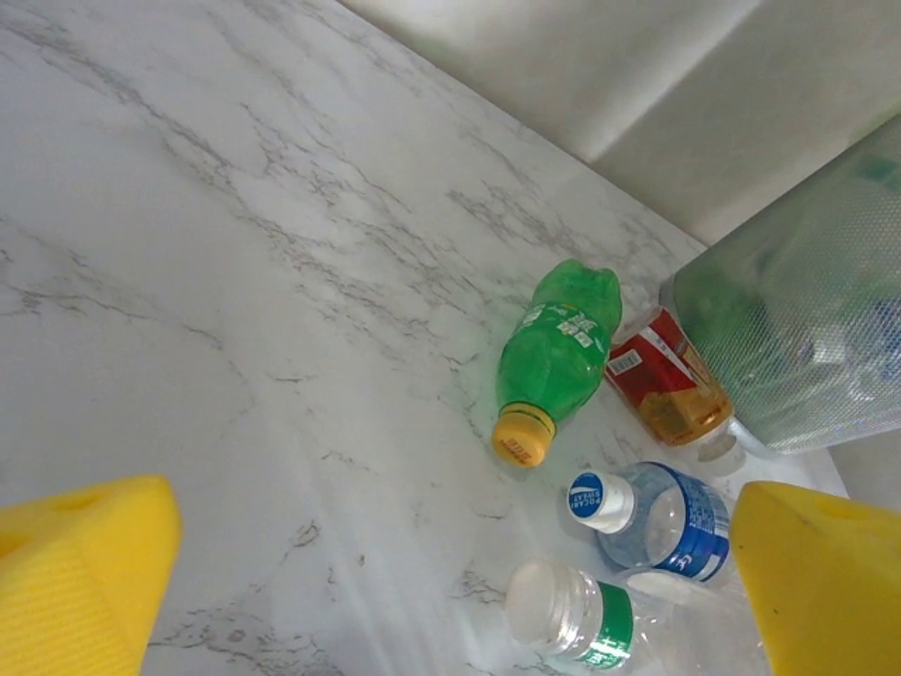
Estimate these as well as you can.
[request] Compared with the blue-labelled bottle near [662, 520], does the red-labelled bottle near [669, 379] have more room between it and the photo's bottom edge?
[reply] yes
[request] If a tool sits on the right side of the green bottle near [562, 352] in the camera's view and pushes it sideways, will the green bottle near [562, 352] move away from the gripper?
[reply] no
